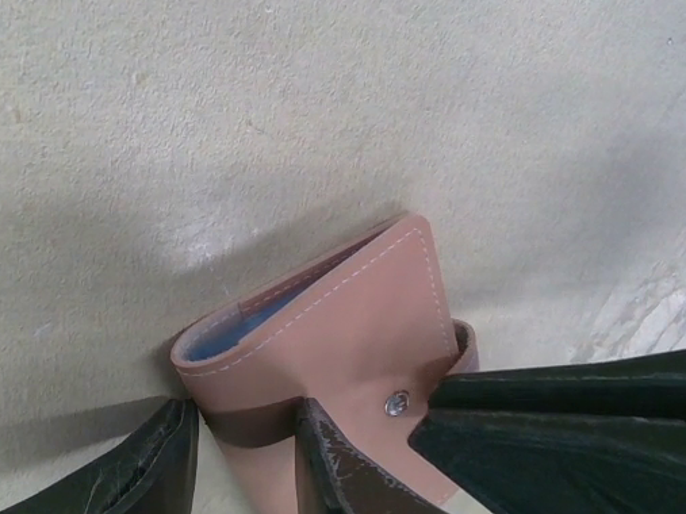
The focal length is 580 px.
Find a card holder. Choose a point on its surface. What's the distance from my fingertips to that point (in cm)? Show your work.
Where the fingertips would meet: pixel (245, 412), depth ≈ 14.8 cm
Card holder: pixel (344, 336), depth ≈ 14.6 cm
Forward = object depth - fingertip depth = 14.6 - 14.8 = -0.2 cm
Right of the fingertips ≈ 2.5 cm
Down from the fingertips ≈ -1.9 cm
Straight-line distance = sqrt(forward^2 + right^2 + down^2) = sqrt((-0.2)^2 + 2.5^2 + (-1.9)^2) = 3.1 cm
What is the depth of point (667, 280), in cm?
25.2
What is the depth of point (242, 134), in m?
0.129
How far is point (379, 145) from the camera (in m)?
0.148
